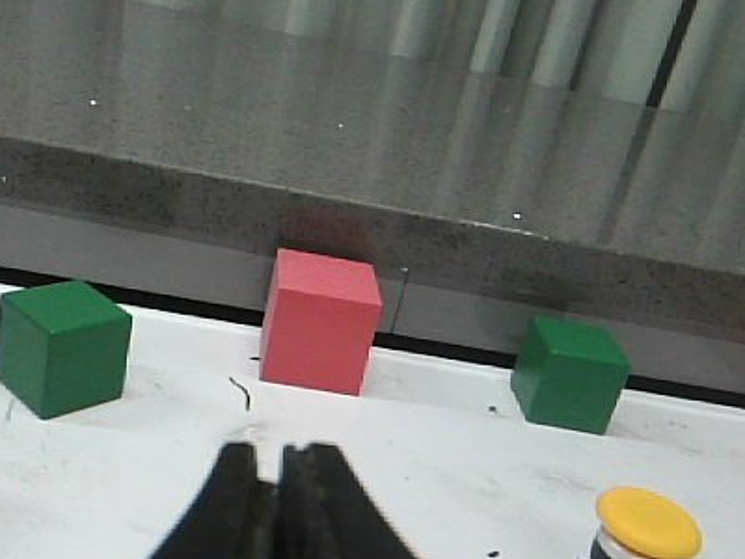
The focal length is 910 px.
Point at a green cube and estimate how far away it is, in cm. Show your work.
Pixel: (62, 341)
Edge pixels: (56, 413), (68, 281)
Apparent size = √((68 - 56)² + (413 - 281)²) = 133 px
Actual size ≈ 6.9 cm
Depth = focal length · actual size / apparent size = 910 · 6.9 / 133 = 47.2 cm
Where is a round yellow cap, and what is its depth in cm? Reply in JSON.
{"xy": [650, 524], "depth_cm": 33.7}
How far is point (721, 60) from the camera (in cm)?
116.4
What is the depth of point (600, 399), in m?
0.536
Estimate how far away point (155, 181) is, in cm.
55.0
